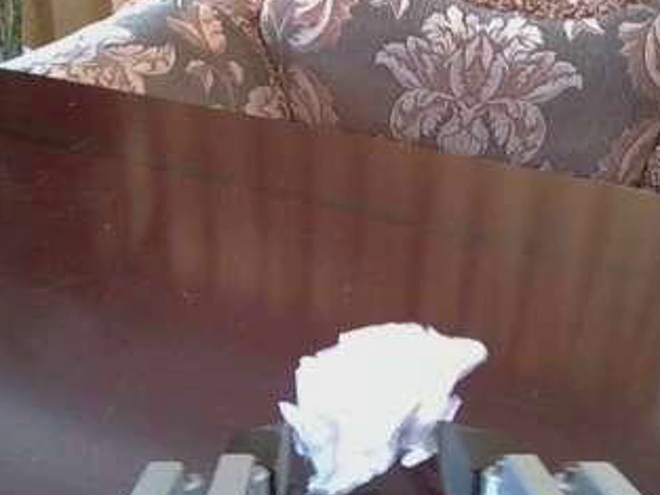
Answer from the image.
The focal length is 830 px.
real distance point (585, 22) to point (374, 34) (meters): 0.32
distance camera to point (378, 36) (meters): 1.32
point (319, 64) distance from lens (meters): 1.35
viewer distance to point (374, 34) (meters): 1.32
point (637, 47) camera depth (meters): 1.23
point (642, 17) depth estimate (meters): 1.24
